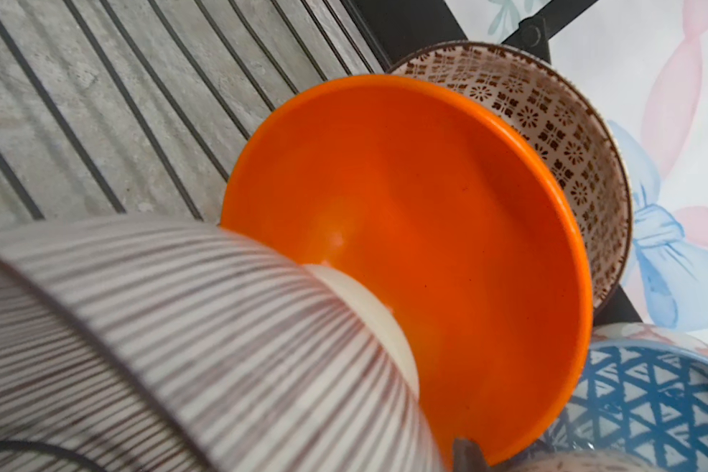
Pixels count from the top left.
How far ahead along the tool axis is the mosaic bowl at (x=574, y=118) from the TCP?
About 87mm
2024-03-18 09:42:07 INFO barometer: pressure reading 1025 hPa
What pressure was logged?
The logged pressure was 1025 hPa.
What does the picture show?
It shows a close-up of plain and patterned bowls near a dark wire rack, with a grey surface and a pastel-patterned one around them.
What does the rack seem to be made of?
Dark metal wire
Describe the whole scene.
Several bowls sit close together, with a plain orange one in the middle and a striped one in front of it at the lower left. A brown-patterned bowl is behind the orange one, and blue-and-white patterned dishware is at the lower right. Dark parallel bars run over a grey surface at the upper left, and a pale surface with pink and blue designs is on the right.
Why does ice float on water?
Ice floats because it is less dense than liquid water.
